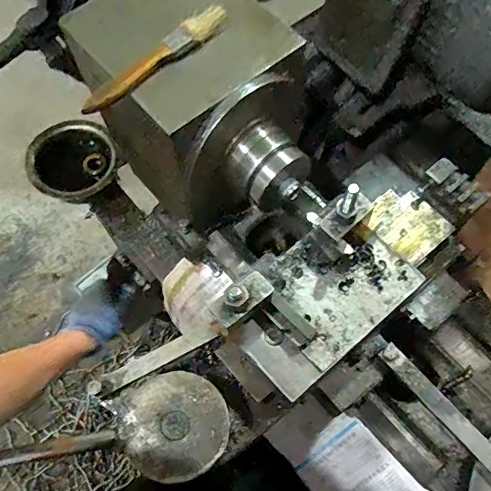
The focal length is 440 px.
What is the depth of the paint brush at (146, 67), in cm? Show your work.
Opposite edges: (84, 115), (224, 9)
Actual span parallel to the image plane ≈ 15.0 cm
Span in pixels = sqrt((224 - 84)^2 + (115 - 9)^2) = 176 px
Depth = focal length * actual span / span in pixels = 440 * 15.0 / 176 = 37.5 cm
